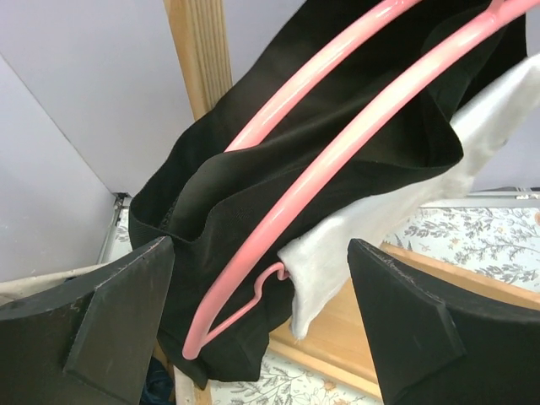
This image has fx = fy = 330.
<question>Compute the depth of the spot at (159, 294) in camera coordinates.
A) 15.5 in
B) 5.2 in
C) 9.0 in
D) 3.0 in</question>
<answer>B</answer>
<question>What depth would a depth sensor at the camera report for the spot at (74, 287)?
A) 1.1 in
B) 6.2 in
C) 3.5 in
D) 2.0 in</question>
<answer>C</answer>
<question>Work out how far the spot at (159, 294) is from the spot at (100, 256).
A) 23.7 in
B) 49.9 in</question>
<answer>A</answer>
